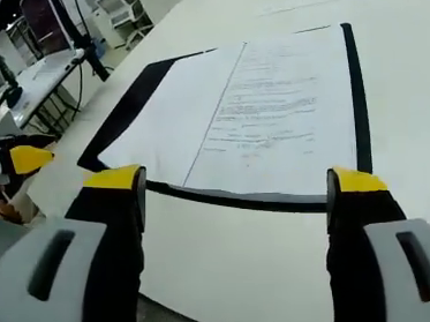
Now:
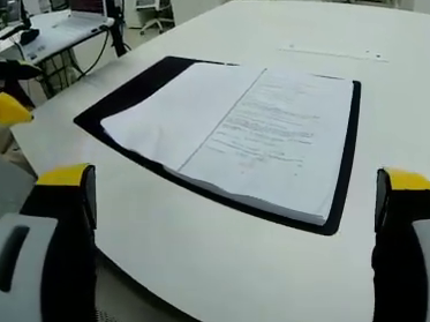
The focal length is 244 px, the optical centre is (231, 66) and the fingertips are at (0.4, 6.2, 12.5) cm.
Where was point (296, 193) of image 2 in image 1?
[313, 173]
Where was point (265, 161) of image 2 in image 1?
[270, 145]
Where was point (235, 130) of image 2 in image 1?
[230, 121]
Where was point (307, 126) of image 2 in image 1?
[305, 91]
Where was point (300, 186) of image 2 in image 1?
[315, 164]
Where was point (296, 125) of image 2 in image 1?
[294, 93]
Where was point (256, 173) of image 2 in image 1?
[264, 163]
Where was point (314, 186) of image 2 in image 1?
[331, 159]
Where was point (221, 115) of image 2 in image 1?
[213, 109]
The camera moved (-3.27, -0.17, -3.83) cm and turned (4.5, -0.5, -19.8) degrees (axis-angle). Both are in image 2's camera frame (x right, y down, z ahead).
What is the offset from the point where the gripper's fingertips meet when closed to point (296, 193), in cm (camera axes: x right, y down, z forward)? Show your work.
Same point in image 1: (313, 173)
Lens distortion: too large to triangulate
Depth ≈ 23.2 cm
Right of the camera ≈ 7.1 cm
Down from the camera ≈ 13.7 cm
Offset = (right, down, depth) − fingertips = (7.1, 13.7, 23.2) − (0.4, 6.2, 12.5) = (6.7, 7.5, 10.7) cm
Between the fingers? no
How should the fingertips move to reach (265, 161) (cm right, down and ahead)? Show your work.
Same point in image 1: (270, 145)
Lens distortion: too large to triangulate
Depth ≈ 28.3 cm
Right of the camera ≈ 4.3 cm
Down from the camera ≈ 11.6 cm
Offset = (right, down, depth) − fingertips = (4.3, 11.6, 28.3) − (0.4, 6.2, 12.5) = (3.9, 5.4, 15.8) cm
Between the fingers? no
